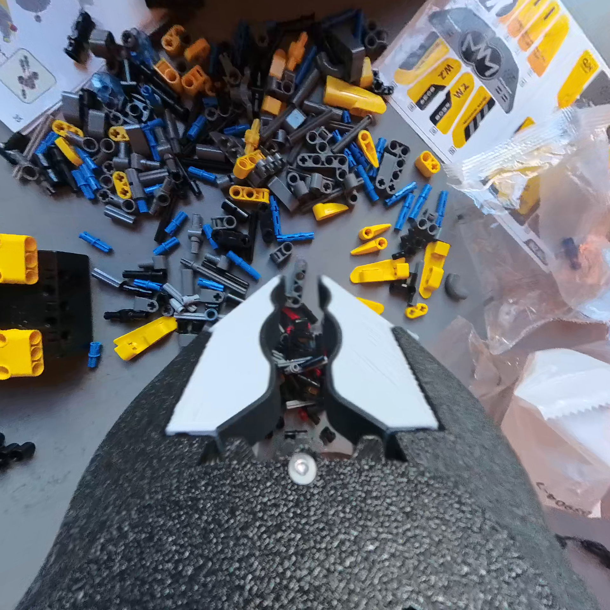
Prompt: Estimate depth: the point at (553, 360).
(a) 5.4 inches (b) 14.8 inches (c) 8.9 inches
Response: a

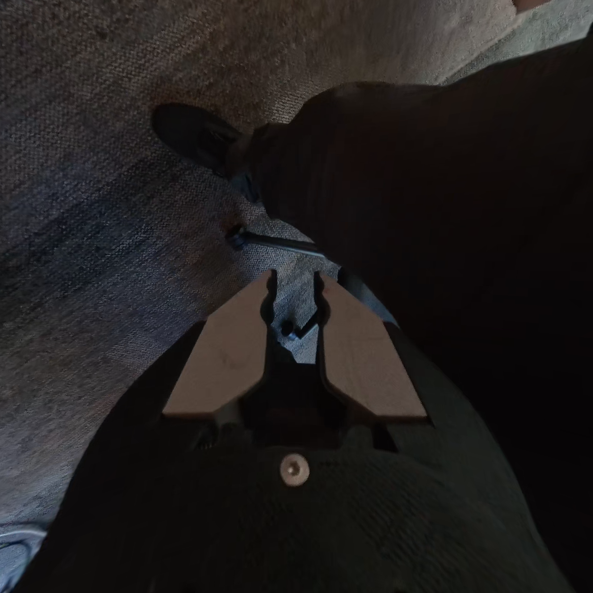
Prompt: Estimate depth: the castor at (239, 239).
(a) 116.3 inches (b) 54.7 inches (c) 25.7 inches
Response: c

